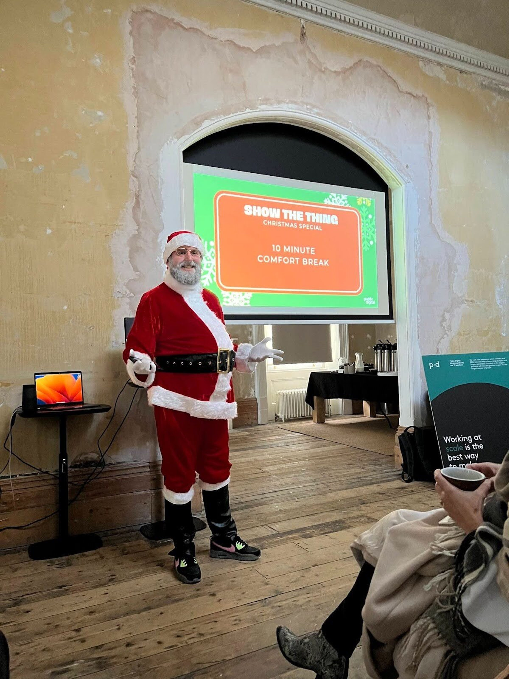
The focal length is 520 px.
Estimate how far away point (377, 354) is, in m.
5.883
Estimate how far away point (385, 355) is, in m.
5.742
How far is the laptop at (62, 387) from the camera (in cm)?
251.4
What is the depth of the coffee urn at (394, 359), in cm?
591.4
